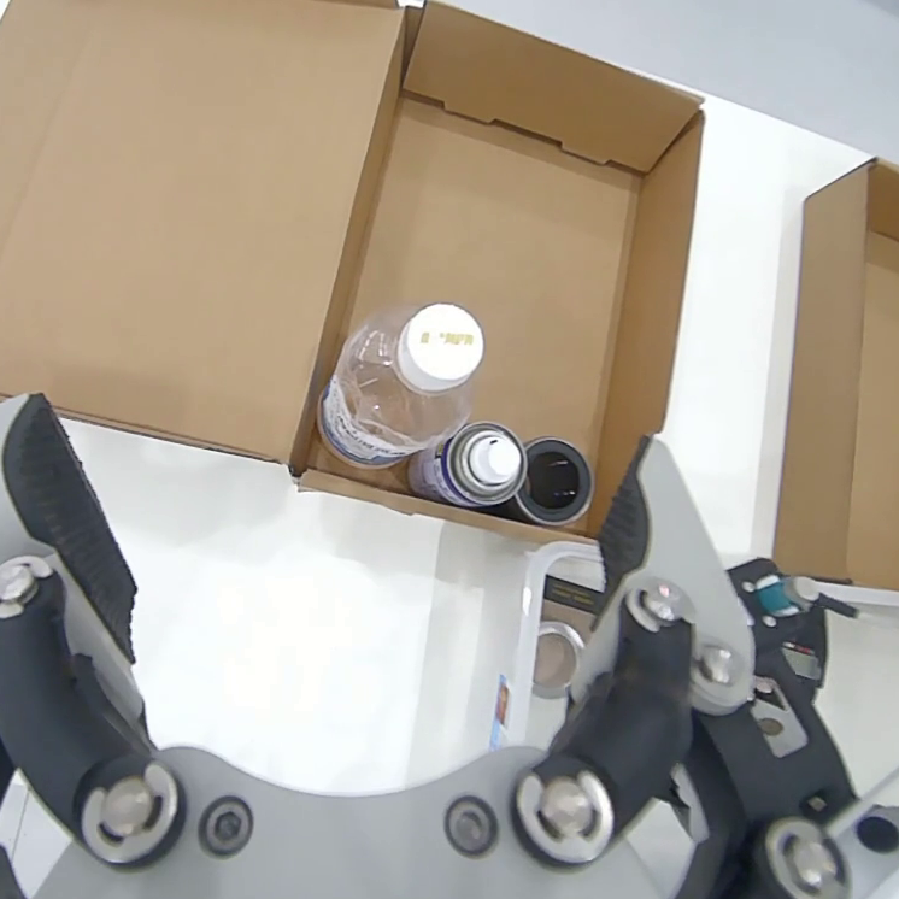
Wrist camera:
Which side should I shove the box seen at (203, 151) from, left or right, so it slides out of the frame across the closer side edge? right
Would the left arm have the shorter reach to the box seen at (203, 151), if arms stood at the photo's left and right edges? yes
